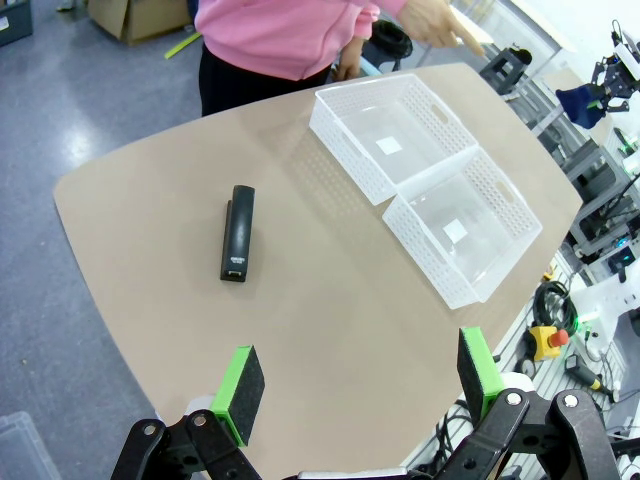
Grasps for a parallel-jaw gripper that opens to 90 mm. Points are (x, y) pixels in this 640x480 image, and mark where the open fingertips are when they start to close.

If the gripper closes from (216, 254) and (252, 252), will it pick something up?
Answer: Yes

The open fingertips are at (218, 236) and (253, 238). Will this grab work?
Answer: Yes

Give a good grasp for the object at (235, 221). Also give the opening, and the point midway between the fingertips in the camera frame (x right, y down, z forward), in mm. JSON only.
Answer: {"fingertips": [[216, 232], [255, 237]], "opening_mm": 51, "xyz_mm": [-108, -13, 456]}

